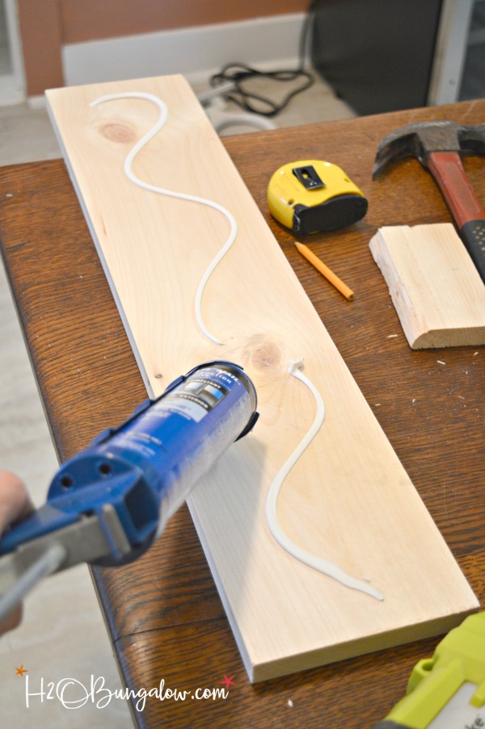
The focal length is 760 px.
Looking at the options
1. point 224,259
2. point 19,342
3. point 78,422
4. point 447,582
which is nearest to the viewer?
point 447,582

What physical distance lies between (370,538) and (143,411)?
0.22 metres

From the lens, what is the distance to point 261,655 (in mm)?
557

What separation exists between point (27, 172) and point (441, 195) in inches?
21.7

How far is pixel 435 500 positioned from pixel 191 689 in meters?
0.28

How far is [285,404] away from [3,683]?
806 millimetres

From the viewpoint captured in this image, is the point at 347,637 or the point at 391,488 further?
the point at 391,488

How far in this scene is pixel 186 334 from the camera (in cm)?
78

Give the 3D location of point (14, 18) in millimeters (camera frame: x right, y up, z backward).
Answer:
(-657, 995, -2180)

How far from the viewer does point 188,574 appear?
0.63m

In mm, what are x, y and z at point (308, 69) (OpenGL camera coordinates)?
(229, 1027, -2631)

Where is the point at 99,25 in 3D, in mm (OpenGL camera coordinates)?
(-435, 1030, -2299)

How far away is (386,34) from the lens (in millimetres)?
2104

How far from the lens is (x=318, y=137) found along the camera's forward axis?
3.50 feet

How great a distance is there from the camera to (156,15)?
2.33m

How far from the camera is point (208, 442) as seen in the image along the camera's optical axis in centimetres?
59

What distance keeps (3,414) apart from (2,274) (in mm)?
479

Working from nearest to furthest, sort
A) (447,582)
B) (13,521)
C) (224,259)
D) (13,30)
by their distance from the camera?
(13,521) → (447,582) → (224,259) → (13,30)

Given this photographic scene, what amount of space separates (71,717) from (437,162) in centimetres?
100

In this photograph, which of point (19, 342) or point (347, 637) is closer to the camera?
point (347, 637)

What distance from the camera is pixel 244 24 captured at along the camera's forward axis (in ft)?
8.05

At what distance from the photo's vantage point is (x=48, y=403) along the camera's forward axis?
0.75 metres

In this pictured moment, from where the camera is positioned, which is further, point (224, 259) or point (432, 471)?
point (224, 259)
